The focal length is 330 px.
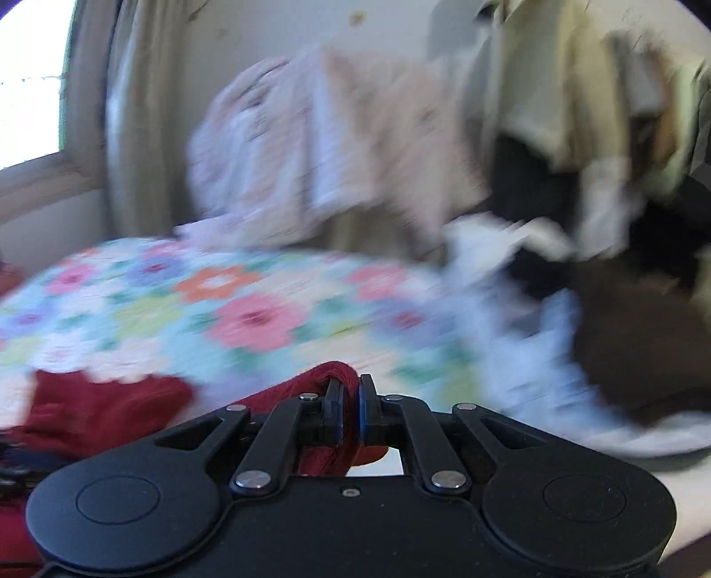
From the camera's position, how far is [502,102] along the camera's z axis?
85.0 centimetres

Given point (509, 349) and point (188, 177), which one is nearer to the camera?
point (509, 349)

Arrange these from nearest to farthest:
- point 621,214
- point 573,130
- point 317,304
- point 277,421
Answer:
point 277,421 < point 317,304 < point 573,130 < point 621,214

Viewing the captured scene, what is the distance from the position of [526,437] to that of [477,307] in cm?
50.0

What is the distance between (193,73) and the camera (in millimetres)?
1126

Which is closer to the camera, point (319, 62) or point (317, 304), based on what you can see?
point (317, 304)

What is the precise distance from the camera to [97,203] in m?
1.080

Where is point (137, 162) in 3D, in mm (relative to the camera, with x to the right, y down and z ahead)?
(-838, -579, 1009)

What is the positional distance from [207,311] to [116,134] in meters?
0.993

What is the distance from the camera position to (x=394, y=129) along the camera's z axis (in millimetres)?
827

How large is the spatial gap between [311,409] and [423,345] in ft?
1.392

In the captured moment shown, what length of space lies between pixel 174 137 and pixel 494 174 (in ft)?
4.416

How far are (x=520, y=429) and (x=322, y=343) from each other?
1.370 feet

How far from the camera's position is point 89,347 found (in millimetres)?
411

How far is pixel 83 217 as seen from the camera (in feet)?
3.353

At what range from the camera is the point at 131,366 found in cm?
39.2

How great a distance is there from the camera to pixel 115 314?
49.8 cm

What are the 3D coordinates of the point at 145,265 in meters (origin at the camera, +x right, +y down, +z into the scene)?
(-0.497, -0.107, 0.687)

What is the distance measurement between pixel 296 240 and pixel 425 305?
40.8 centimetres

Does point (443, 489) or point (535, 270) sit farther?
point (535, 270)

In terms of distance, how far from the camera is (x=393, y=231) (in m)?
0.963

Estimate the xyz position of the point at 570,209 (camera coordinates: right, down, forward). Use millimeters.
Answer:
(736, -335, 892)

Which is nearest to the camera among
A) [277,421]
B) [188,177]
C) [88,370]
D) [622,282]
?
[277,421]
